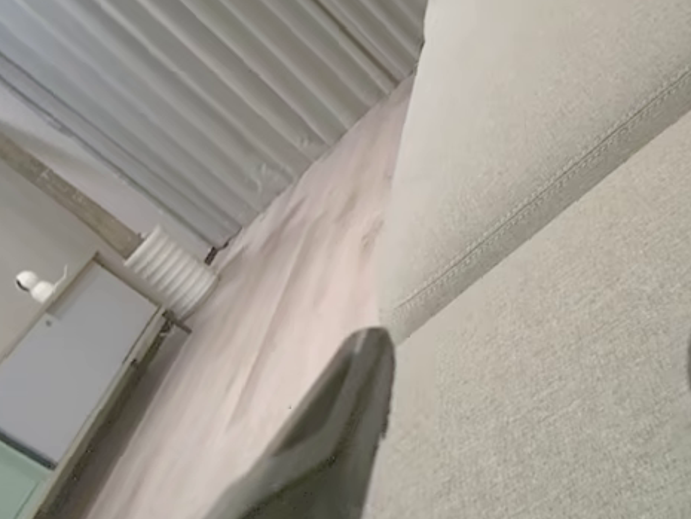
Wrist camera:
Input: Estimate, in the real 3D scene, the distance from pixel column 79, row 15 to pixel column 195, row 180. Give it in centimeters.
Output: Roughly 92.6cm
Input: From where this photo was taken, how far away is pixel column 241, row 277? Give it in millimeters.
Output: Roughly 3324mm
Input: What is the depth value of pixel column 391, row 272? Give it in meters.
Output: Roughly 0.678m
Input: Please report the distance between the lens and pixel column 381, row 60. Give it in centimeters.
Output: Roughly 375.8cm
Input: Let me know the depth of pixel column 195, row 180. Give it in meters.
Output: Roughly 4.228m
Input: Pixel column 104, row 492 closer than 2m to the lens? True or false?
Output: False
